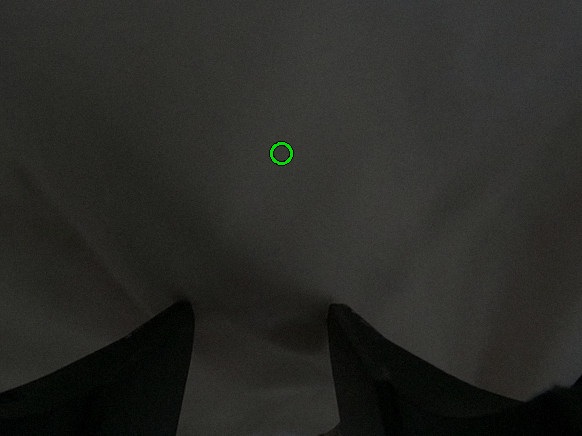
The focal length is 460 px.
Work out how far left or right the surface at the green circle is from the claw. Close to 0.7 cm right.
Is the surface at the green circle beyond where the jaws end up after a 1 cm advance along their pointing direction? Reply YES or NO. YES
